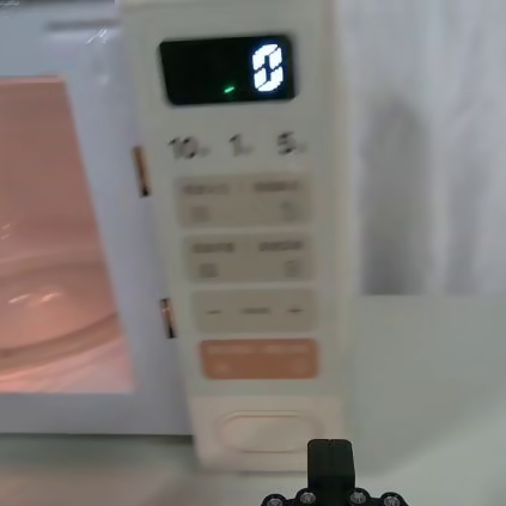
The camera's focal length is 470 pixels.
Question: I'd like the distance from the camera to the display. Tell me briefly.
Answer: 18.0 cm.

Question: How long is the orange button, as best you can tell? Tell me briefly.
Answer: That's around 5.8 cm.

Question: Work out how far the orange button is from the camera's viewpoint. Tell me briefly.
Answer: 23.4 cm, roughly.

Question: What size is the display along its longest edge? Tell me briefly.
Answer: I'd say 5.1 cm.

